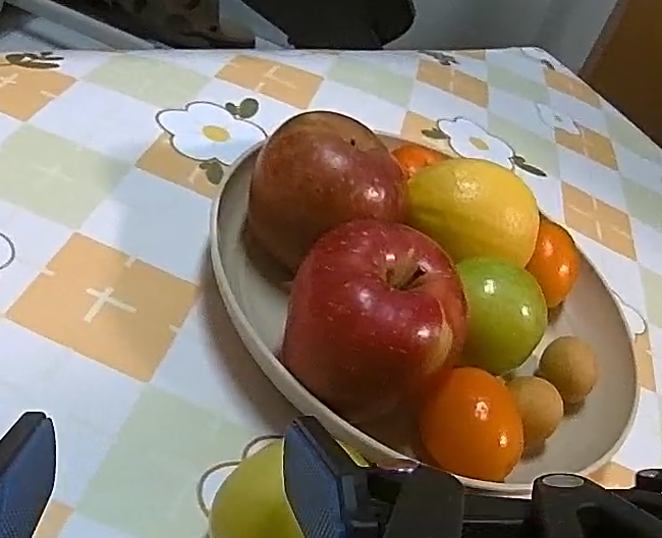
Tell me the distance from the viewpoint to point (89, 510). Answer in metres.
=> 0.203 metres
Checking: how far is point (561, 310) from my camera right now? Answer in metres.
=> 0.354 metres
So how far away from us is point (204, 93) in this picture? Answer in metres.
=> 0.393 metres
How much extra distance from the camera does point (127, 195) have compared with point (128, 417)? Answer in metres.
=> 0.077 metres
